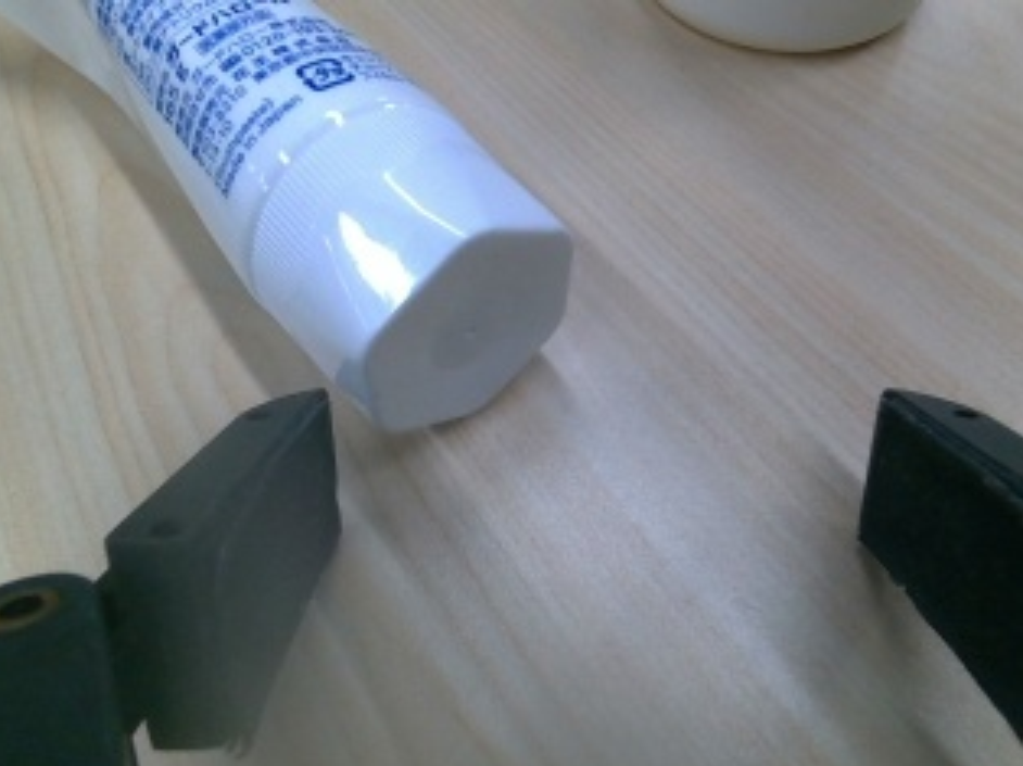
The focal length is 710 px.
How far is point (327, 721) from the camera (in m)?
0.094
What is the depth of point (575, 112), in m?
0.149
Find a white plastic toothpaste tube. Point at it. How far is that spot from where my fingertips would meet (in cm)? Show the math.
Where the fingertips would meet: pixel (595, 431), depth ≈ 11.2 cm
White plastic toothpaste tube: pixel (399, 252), depth ≈ 8.1 cm
Forward = object depth - fingertip depth = 8.1 - 11.2 = -3.1 cm
Right of the fingertips ≈ -2.5 cm
Down from the fingertips ≈ -2.2 cm
Total distance = √(forward² + right² + down²) = √((-3.1)² + (-2.5)² + (-2.2)²) = 4.5 cm
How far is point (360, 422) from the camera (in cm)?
11.4
